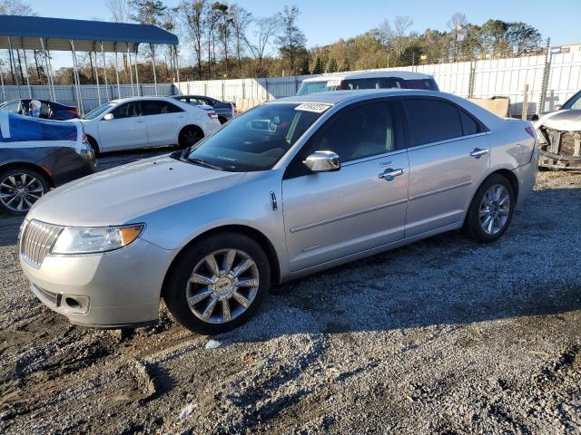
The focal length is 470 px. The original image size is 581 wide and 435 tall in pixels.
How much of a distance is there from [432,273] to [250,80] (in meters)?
30.5

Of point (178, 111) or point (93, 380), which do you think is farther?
point (178, 111)

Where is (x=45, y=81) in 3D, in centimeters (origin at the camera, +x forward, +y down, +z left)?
(4416, -1272, 2277)

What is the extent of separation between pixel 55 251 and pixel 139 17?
50.7 metres

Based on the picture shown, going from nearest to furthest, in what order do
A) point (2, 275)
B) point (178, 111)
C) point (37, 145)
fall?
point (2, 275), point (37, 145), point (178, 111)

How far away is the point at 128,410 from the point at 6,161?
18.4 feet

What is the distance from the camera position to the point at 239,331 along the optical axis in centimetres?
349

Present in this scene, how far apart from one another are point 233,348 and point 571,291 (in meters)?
2.88

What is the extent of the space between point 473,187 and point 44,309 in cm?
416

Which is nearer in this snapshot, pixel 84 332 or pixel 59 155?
pixel 84 332

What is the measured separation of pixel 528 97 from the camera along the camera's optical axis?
1872cm

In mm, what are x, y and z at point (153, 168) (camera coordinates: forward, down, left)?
(4156, -433, 1197)

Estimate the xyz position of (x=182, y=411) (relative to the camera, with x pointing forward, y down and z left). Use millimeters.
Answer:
(2639, 1083, 603)

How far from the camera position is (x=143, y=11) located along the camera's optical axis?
4784 cm

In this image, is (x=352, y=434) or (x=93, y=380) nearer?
(x=352, y=434)

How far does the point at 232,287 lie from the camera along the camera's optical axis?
11.3 ft

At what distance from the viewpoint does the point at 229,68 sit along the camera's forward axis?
5781cm

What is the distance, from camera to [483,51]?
36.0 m

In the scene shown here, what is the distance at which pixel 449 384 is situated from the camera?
111 inches

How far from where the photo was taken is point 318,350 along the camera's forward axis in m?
3.21

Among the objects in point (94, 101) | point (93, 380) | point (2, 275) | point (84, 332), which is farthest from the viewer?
point (94, 101)

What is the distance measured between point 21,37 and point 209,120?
44.4 feet

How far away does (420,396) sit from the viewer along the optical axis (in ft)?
8.95
